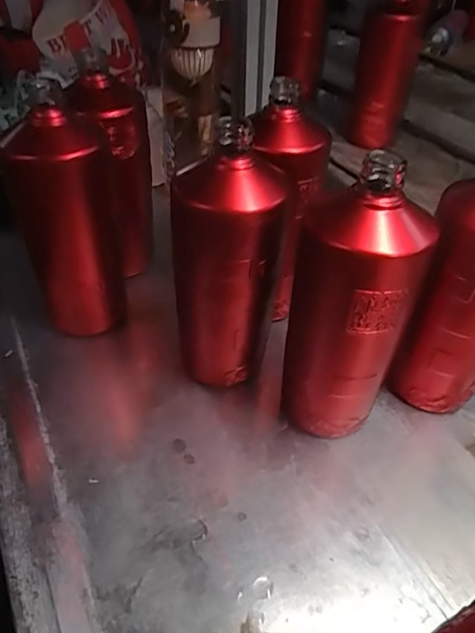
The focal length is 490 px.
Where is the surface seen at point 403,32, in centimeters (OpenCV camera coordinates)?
(23.5, -40.1, 70.4)

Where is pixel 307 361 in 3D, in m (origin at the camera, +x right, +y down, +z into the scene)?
(0.052, 0.034, 0.369)

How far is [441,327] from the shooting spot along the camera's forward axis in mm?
373

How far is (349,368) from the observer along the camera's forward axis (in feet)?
1.16

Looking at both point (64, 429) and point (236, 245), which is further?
point (64, 429)

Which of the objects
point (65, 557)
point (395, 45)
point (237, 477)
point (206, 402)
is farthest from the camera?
point (395, 45)

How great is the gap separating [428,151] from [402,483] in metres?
0.62

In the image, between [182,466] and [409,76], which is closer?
[182,466]

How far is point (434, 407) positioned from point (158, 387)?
0.784ft

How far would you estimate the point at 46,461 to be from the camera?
370 mm

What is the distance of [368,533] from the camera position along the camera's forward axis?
1.119ft

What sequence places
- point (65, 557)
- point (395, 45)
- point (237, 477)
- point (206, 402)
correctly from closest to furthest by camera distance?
point (65, 557) → point (237, 477) → point (206, 402) → point (395, 45)

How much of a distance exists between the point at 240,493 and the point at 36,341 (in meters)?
0.24

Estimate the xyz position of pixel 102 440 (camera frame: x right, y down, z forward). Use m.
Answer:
(-0.108, 0.099, 0.394)

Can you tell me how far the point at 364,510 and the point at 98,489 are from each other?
19.3 cm

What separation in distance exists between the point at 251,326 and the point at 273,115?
0.18 m

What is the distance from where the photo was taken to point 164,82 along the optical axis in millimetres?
692

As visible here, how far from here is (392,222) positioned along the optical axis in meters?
0.31

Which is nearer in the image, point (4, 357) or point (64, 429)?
point (64, 429)

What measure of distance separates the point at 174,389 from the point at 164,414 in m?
0.03

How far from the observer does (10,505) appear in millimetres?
337

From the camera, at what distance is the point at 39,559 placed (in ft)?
1.02

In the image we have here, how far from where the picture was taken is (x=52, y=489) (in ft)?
1.15
